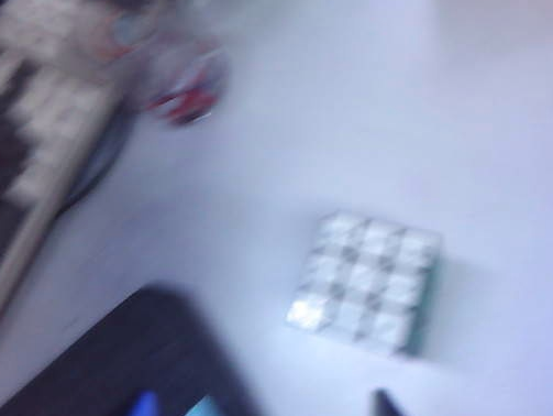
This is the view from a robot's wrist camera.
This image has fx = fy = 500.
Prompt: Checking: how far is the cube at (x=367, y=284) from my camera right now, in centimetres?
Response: 25 cm.

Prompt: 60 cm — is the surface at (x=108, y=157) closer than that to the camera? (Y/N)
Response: Y.

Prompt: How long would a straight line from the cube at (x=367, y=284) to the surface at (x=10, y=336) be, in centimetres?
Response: 29 cm.

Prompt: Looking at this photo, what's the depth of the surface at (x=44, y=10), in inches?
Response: 17 in.

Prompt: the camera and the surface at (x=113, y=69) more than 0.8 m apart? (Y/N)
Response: N.

